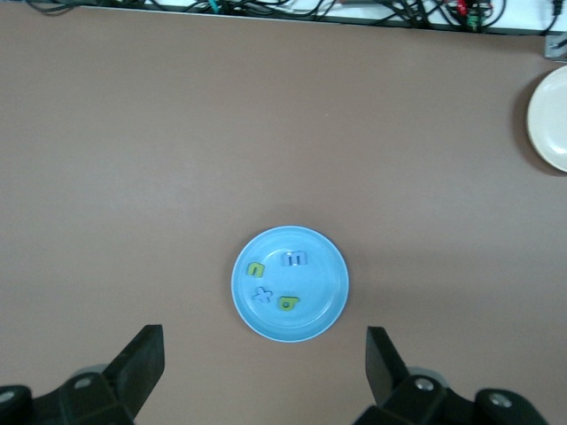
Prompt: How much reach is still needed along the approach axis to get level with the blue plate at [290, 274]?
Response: I'd say 43.7 cm.

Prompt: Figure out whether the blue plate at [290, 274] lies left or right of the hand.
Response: The answer is right.

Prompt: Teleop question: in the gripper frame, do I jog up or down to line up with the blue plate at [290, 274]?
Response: Move the gripper down.

